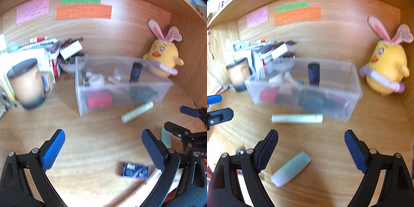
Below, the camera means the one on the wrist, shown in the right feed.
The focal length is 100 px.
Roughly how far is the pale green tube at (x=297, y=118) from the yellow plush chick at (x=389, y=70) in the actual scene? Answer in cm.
The pale green tube at (x=297, y=118) and the yellow plush chick at (x=389, y=70) are 26.1 cm apart.
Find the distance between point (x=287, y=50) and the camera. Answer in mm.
Point (x=287, y=50) is at a depth of 325 mm.
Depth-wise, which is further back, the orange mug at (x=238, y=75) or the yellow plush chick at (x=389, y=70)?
Checking the orange mug at (x=238, y=75) against the yellow plush chick at (x=389, y=70), the farther from the camera turns out to be the orange mug.
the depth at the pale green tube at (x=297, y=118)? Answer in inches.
The range from the camera to the pale green tube at (x=297, y=118) is 7.7 in.
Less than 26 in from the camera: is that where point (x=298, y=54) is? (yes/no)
yes
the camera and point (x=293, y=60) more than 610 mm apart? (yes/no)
no
